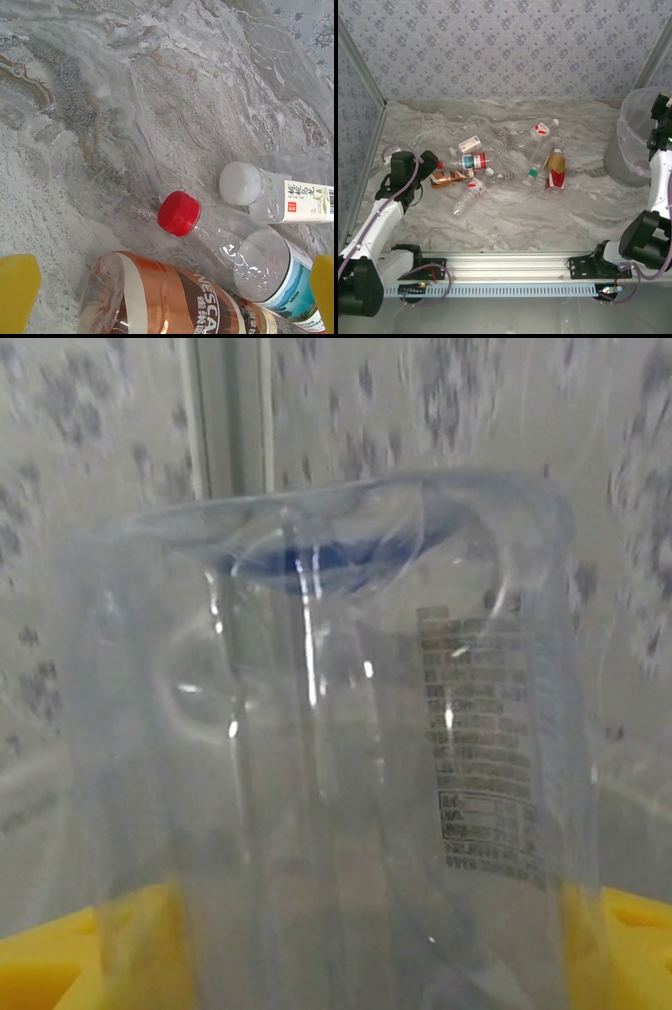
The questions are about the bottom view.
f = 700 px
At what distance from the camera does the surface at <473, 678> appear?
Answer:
7.7 centimeters.
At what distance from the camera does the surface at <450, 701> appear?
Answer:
7.7 centimeters.
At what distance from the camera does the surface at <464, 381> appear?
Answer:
23.8 centimeters.
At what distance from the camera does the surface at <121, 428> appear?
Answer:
40.8 centimeters.
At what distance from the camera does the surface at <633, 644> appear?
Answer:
20.2 centimeters.
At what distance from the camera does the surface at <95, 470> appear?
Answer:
41.5 centimeters.
